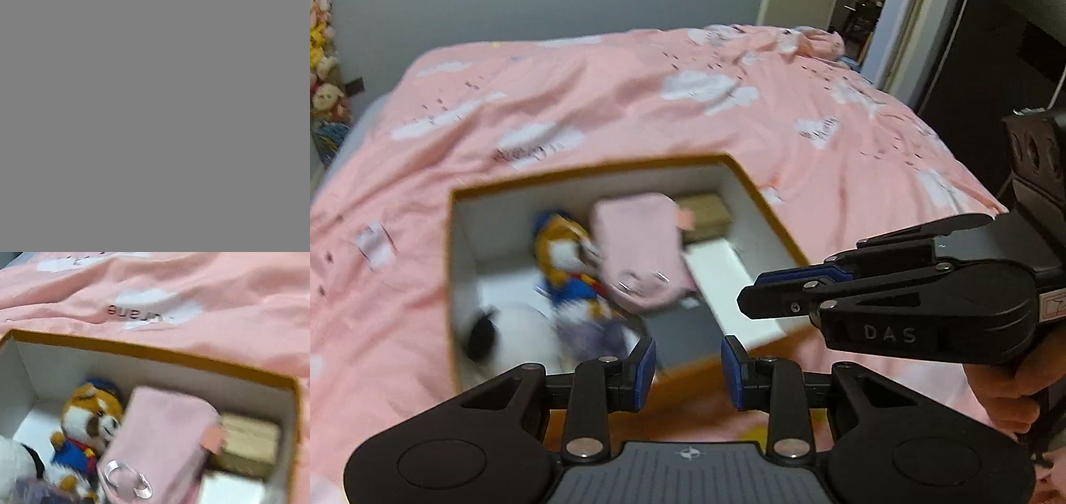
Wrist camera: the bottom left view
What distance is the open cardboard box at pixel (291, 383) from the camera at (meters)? Close to 0.293 meters.
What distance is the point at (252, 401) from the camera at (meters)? Close to 0.318 meters.
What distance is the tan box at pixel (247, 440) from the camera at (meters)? Close to 0.307 meters.
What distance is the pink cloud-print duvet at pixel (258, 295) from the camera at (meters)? Close to 0.527 meters.
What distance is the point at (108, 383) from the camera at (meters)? Close to 0.365 meters.
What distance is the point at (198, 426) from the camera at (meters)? Close to 0.308 meters.
